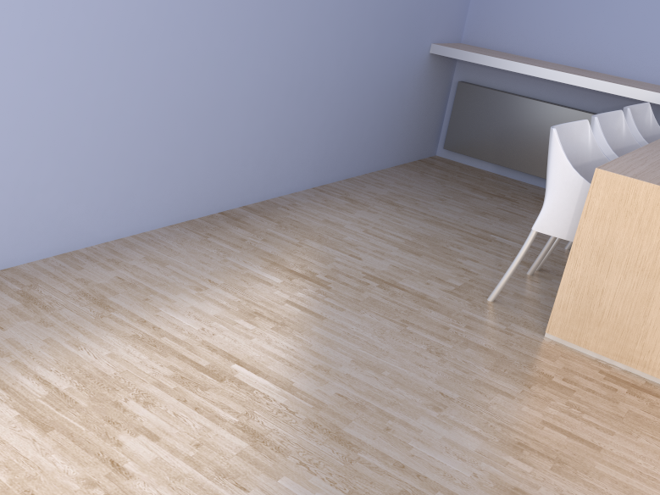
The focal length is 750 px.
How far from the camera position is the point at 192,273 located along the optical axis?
311 cm

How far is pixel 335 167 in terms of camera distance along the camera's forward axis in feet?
15.2

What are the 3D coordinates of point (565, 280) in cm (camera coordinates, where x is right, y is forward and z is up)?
(93, 300, -13)

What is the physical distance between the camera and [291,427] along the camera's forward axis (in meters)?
2.23

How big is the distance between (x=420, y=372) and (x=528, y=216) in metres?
2.28

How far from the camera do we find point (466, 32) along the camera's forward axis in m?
5.45

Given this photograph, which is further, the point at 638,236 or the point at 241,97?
the point at 241,97

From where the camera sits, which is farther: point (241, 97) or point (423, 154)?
point (423, 154)

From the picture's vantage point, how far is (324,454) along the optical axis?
2.14 meters

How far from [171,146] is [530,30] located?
2.93m

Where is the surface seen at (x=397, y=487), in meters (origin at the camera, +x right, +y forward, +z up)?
(0.18, 2.06, -0.66)

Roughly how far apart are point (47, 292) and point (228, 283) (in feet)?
2.33

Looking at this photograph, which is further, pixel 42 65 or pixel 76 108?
pixel 76 108

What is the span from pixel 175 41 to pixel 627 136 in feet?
7.51

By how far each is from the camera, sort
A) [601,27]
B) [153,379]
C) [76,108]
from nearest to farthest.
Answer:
[153,379]
[76,108]
[601,27]

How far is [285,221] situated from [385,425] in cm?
174

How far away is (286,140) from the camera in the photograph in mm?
4123

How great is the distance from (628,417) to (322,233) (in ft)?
5.64

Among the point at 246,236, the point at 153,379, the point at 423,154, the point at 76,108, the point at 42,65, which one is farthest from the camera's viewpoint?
the point at 423,154

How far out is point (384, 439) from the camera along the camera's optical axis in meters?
2.25

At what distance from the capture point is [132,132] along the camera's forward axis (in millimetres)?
3176

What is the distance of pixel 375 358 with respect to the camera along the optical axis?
2.70 m

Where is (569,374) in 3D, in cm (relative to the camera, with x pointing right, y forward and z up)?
(89, 284, -47)
